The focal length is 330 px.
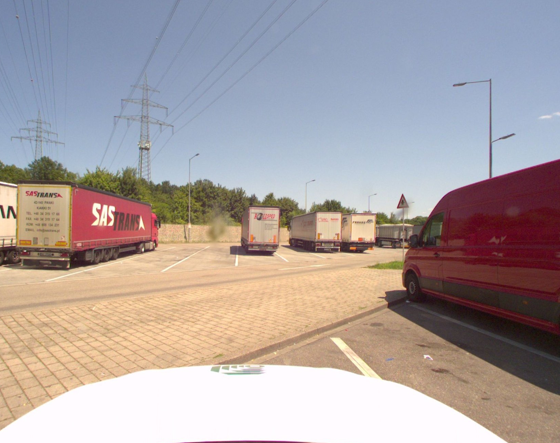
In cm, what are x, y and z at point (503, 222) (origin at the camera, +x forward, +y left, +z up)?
(564, -334, -2)

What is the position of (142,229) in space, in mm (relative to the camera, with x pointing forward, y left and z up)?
(24544, 10837, -595)

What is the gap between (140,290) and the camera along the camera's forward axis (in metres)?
8.98

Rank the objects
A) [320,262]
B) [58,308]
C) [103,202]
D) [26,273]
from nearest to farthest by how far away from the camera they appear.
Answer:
[58,308], [26,273], [103,202], [320,262]

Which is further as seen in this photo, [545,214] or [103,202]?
[103,202]

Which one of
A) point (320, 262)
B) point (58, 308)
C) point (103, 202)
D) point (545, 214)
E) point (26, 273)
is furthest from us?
point (320, 262)

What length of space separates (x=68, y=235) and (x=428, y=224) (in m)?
13.8

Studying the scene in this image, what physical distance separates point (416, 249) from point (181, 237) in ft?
138

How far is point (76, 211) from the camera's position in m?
14.3

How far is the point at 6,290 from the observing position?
8.83 metres

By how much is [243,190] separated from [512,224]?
58.9 metres

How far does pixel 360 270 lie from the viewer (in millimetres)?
14374

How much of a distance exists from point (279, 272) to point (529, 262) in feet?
33.3

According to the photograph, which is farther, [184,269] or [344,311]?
[184,269]

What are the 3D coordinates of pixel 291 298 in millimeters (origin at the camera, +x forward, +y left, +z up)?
(7933, -216, -1806)

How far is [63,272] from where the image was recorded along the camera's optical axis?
13.4m

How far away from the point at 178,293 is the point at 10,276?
905 cm

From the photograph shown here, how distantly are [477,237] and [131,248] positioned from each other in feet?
69.8

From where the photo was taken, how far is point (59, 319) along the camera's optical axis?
5.13 meters

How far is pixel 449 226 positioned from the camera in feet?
23.5

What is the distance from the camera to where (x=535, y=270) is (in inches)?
194

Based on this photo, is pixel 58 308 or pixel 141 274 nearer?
pixel 58 308

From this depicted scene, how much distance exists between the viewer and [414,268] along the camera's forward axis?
27.6 ft
